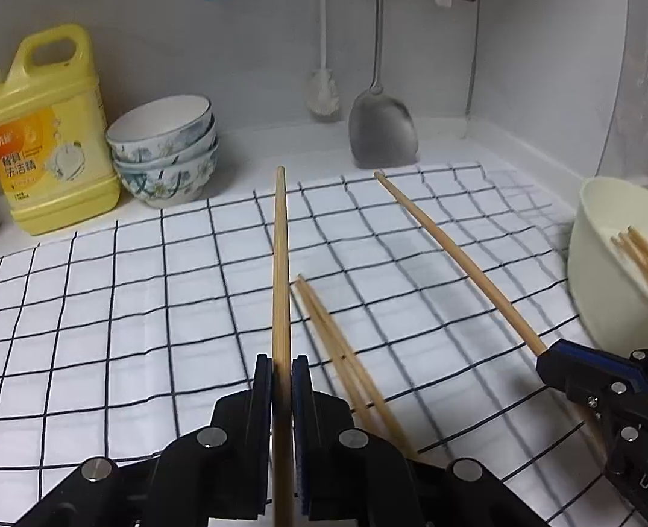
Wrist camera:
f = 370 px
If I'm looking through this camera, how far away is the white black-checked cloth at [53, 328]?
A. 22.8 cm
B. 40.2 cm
A. 22.8 cm
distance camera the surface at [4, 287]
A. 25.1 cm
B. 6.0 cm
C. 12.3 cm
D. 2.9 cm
A. 25.1 cm
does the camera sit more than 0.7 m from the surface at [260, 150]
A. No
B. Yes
A. No
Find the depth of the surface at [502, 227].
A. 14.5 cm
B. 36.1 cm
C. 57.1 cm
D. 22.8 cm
B. 36.1 cm
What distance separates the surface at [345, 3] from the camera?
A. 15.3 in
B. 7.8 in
A. 15.3 in
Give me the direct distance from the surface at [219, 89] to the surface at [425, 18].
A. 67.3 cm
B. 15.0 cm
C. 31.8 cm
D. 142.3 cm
C. 31.8 cm
